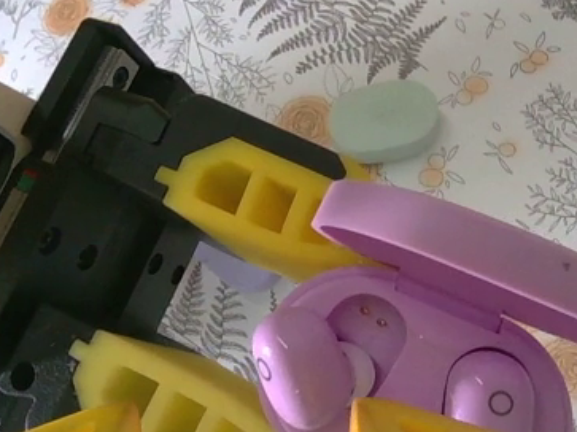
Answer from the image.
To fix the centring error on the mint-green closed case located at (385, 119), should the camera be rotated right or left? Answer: Right
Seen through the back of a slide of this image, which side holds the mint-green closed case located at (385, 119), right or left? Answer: Left
